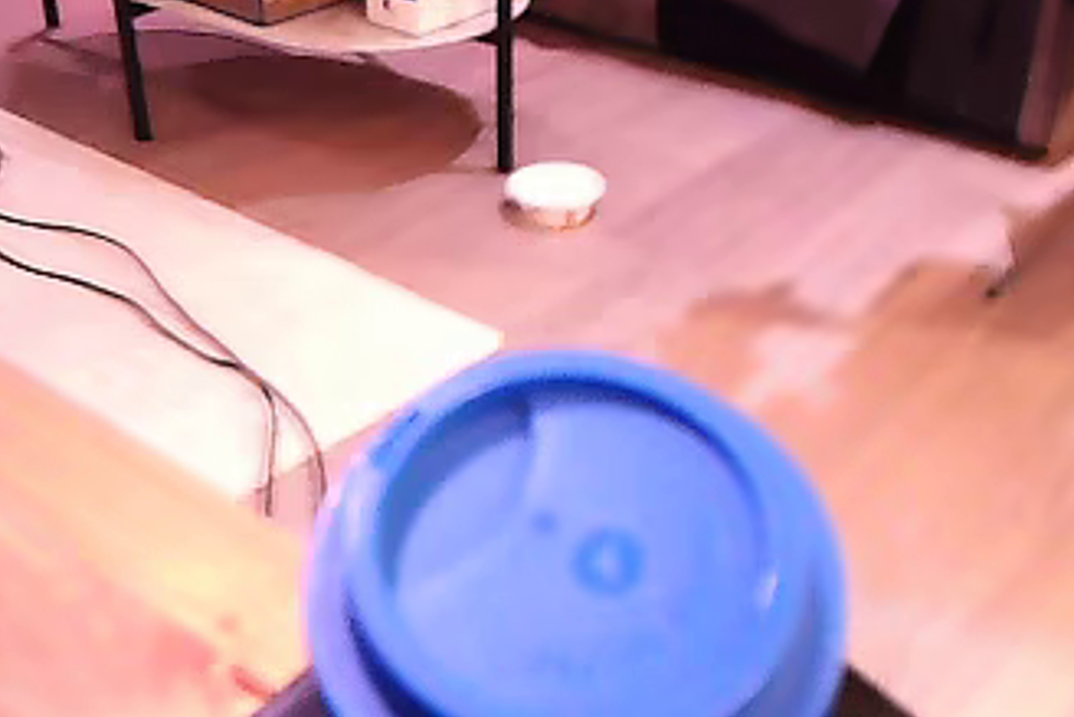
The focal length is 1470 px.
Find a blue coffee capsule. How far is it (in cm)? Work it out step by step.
Pixel: (577, 587)
Endpoints: (306, 600), (843, 600)
Apparent size = 843 - 306 = 537 px
True size ~ 3.6 cm
Distance = focal length * true size / apparent size = 1470 * 3.6 / 537 = 9.9 cm
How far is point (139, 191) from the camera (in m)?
2.192
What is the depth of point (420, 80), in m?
2.587
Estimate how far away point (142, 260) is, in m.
2.007
